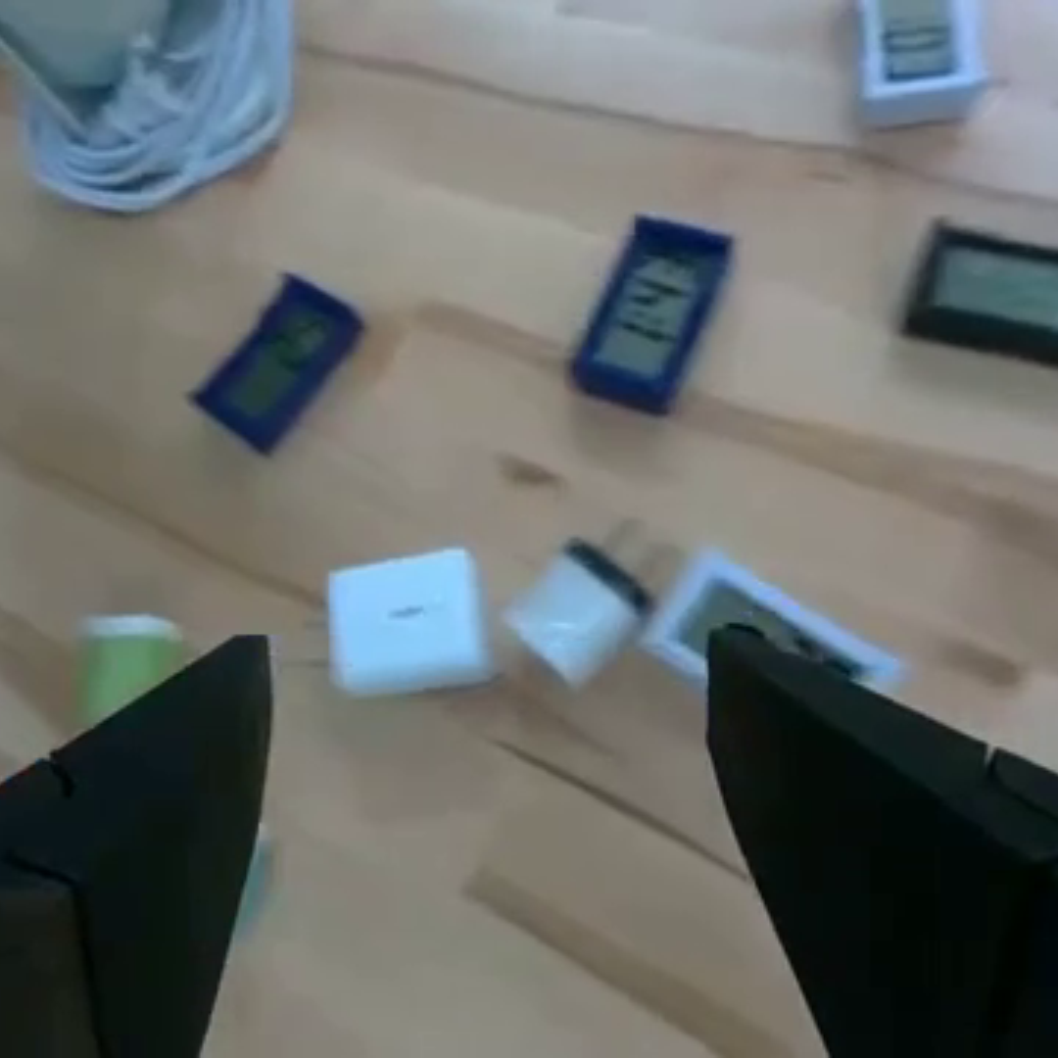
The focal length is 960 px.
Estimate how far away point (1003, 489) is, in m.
0.278
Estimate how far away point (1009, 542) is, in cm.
27.3
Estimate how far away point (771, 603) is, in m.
0.273
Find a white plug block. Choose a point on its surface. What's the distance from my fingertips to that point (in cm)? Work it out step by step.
Where the fingertips would meet: at (511, 687), depth: about 10.9 cm
White plug block: at (407, 601), depth: about 29.0 cm
Ahead = object depth - fingertip depth = 29.0 - 10.9 = 18.1 cm
Right of the fingertips: about -1.4 cm
Down from the fingertips: about 0.5 cm
Straight-line distance = sqrt(ahead^2 + right^2 + down^2) = sqrt(18.1^2 + (-1.4)^2 + 0.5^2) = 18.2 cm
